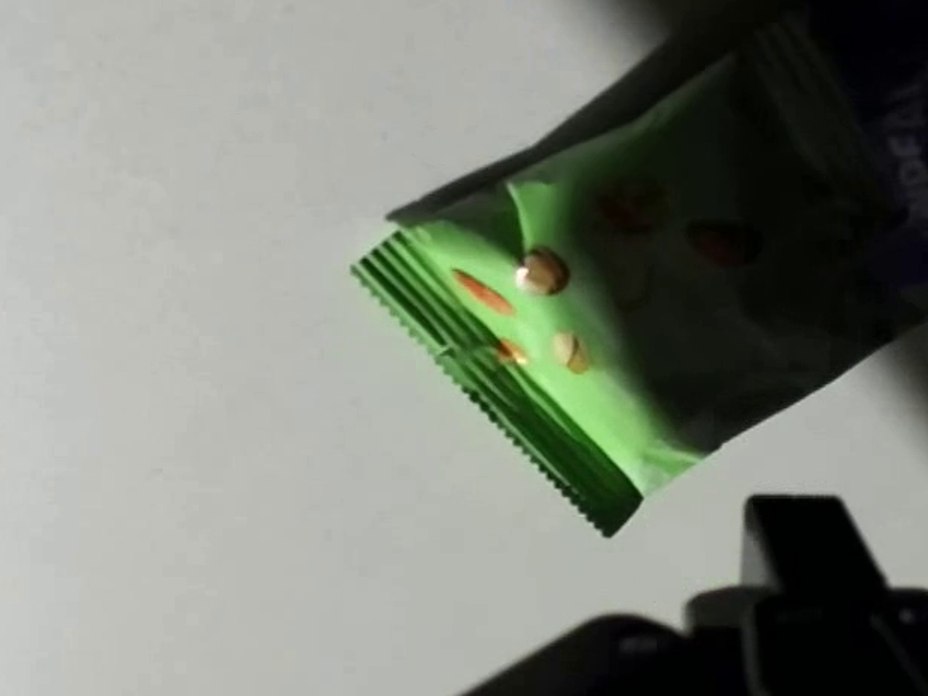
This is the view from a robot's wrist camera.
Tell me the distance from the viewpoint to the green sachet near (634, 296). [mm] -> 216 mm.
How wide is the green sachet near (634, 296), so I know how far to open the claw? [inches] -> 3.8 in.
